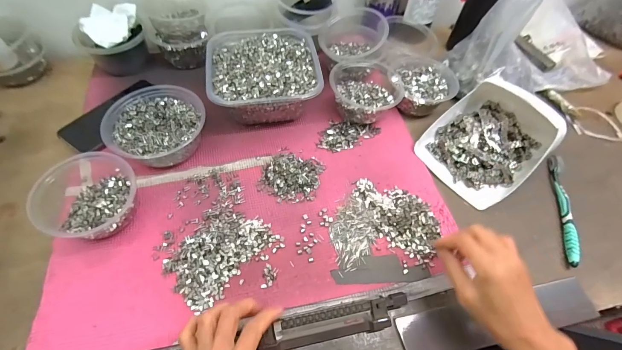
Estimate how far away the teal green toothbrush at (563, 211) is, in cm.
44.9
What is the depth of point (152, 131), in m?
0.431
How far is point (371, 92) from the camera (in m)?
0.485
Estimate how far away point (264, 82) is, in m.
0.473
